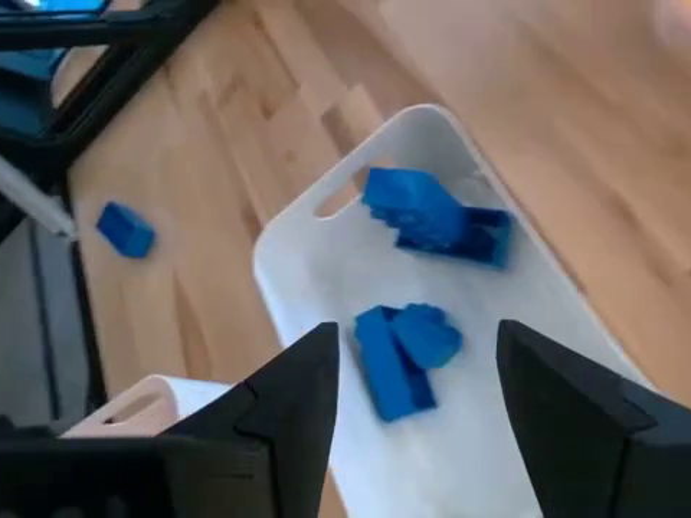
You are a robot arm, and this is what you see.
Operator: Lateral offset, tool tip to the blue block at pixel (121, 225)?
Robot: 25.8 centimetres to the left or so.
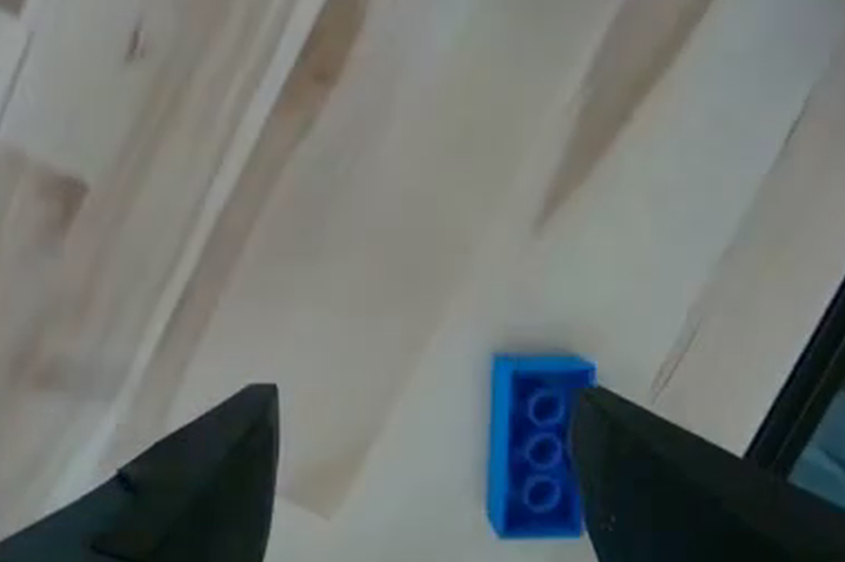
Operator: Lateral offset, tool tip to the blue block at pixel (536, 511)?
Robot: 5.1 centimetres to the right or so.
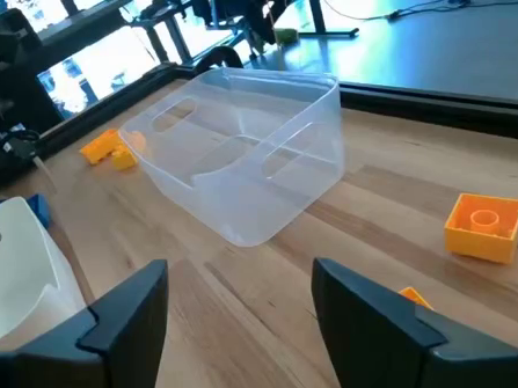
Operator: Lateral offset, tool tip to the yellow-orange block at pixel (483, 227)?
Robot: 14.4 centimetres to the right or so.
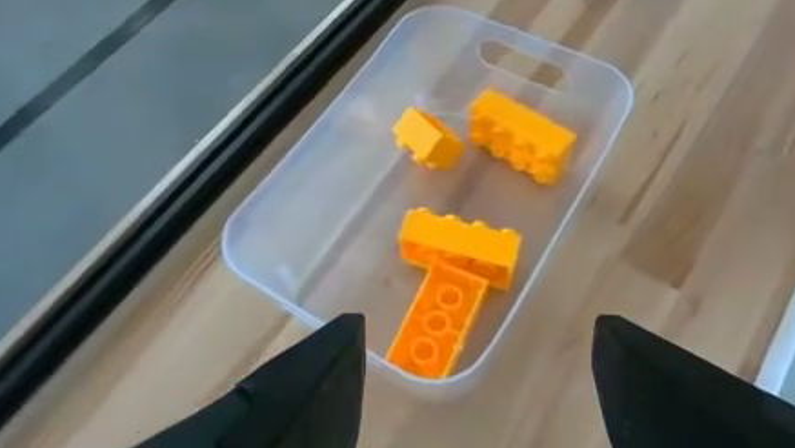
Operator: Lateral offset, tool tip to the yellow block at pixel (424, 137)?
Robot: 1.8 centimetres to the left or so.
